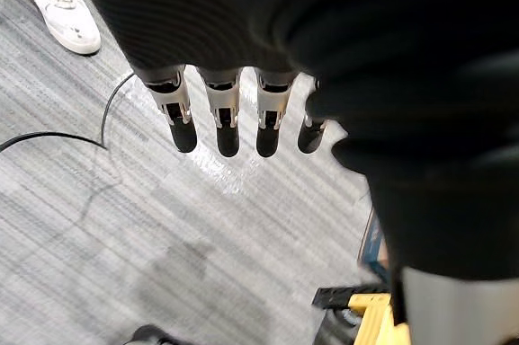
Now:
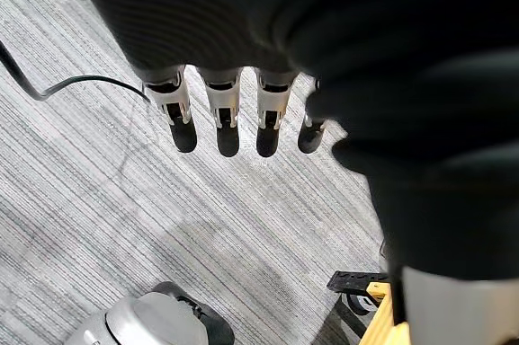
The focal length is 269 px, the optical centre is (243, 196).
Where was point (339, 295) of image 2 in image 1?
[325, 311]
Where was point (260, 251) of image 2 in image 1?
[241, 278]
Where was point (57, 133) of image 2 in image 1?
[17, 185]
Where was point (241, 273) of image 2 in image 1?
[224, 304]
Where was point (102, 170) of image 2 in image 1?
[68, 217]
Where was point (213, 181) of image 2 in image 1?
[185, 214]
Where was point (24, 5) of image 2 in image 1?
out of view
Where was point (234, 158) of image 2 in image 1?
[204, 188]
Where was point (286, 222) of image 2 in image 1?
[263, 245]
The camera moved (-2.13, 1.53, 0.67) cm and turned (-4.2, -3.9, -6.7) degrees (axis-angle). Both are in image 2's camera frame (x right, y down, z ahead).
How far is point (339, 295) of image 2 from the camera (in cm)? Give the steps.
In image 1: (325, 311)
Lens distortion: small
Corrected for the turn = (325, 311) rotated by (4.2, 3.9, 6.7) degrees = (330, 300)
Shift in x = 330 - 339 = -9 px, too small to triangulate
Depth: about 64.8 cm
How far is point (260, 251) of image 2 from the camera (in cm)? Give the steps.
In image 1: (241, 278)
Lens distortion: small
Corrected for the turn = (241, 278) rotated by (4.2, 3.9, 6.7) degrees = (251, 257)
Shift in x = 251 - 260 = -9 px, too small to triangulate
Depth: about 59.6 cm
